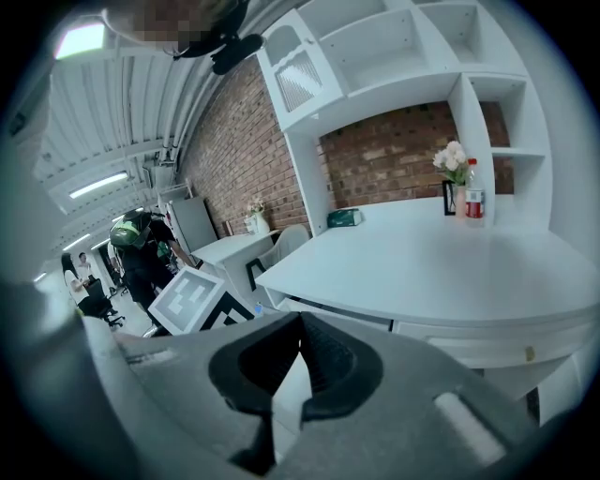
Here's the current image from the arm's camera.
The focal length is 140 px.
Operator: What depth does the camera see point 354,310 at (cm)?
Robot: 23.8 centimetres
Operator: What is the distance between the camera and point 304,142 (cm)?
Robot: 64.0 centimetres
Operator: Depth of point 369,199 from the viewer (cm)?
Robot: 74.9 centimetres
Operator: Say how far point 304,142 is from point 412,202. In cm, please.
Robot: 60.9 centimetres
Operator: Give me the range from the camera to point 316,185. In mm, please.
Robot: 709 millimetres
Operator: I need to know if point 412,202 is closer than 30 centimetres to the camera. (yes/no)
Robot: No
